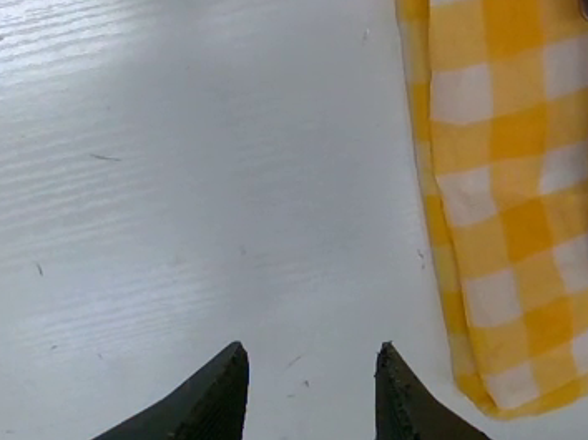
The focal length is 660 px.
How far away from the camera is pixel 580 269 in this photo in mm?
311

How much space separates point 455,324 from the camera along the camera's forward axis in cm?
31.9

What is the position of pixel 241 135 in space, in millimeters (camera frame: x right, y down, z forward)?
(-21, -35, 279)

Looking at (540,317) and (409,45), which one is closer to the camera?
(409,45)

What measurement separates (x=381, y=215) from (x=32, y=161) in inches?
5.88

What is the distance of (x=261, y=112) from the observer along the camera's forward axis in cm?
27.8

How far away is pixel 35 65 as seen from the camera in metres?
0.257

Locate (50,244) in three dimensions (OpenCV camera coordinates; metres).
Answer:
(-0.101, 0.011, 0.279)

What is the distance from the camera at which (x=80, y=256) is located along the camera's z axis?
0.283 meters

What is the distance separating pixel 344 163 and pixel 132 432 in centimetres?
21.1

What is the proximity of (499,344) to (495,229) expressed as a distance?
0.056 meters

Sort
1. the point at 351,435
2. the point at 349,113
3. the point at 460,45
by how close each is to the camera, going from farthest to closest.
1. the point at 351,435
2. the point at 349,113
3. the point at 460,45

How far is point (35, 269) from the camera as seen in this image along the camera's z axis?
0.923 ft

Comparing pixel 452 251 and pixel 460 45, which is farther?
pixel 452 251

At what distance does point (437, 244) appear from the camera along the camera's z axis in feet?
1.003

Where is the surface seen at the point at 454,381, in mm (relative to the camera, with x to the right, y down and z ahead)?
(86, 86, 339)

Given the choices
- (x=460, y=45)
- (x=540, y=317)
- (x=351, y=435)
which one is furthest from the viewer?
(x=351, y=435)

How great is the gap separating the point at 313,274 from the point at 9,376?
144 millimetres

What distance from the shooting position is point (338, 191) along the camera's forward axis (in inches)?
11.60

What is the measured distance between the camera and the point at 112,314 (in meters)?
0.294

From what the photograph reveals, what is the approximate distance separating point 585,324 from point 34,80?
0.269 metres

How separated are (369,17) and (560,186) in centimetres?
12.0

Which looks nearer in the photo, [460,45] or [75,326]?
[460,45]
